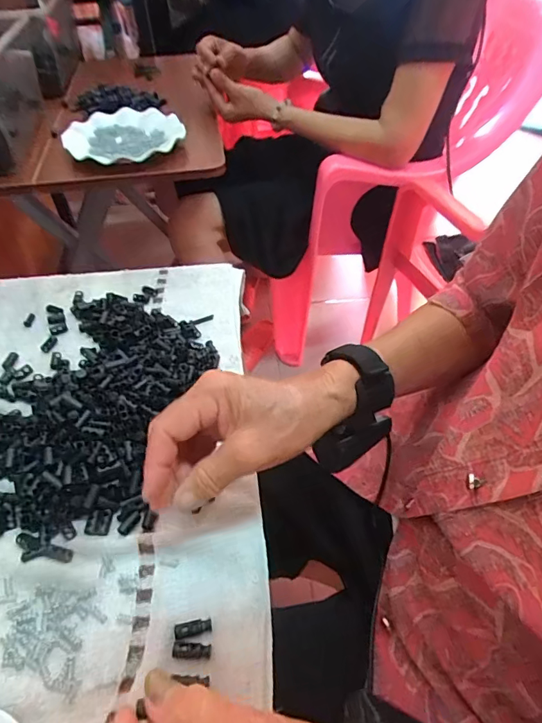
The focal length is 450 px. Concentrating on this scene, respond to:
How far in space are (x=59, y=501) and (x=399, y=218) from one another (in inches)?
27.78

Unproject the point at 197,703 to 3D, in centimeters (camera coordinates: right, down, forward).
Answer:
(-3.5, 16.2, 21.3)

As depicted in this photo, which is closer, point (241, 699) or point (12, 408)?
point (241, 699)

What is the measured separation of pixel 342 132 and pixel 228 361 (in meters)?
0.53

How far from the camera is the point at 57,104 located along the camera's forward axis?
831mm

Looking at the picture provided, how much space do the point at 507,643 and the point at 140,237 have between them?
137.3cm

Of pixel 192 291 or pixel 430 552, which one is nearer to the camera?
pixel 430 552

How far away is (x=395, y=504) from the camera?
0.37 metres

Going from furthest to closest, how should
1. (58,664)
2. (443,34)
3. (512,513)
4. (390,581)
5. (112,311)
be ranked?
(443,34) > (112,311) > (390,581) > (58,664) > (512,513)

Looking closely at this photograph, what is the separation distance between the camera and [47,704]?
0.27 m

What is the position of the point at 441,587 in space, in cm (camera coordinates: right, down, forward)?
(12.1, 16.0, 31.9)

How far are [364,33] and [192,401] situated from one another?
888 mm

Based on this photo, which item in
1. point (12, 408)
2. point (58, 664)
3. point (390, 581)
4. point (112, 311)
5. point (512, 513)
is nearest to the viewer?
point (512, 513)

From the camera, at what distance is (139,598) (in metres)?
0.32

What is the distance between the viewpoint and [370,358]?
0.33 m

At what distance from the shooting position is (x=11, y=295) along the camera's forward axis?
1.738 ft

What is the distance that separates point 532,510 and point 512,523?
0.051 ft

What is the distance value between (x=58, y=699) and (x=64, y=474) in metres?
0.14

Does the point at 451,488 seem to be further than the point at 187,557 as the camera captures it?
No

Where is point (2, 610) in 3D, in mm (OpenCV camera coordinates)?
(-184, 171, 309)

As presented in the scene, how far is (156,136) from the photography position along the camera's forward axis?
730mm

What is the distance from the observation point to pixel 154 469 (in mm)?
285

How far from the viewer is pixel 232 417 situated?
286mm
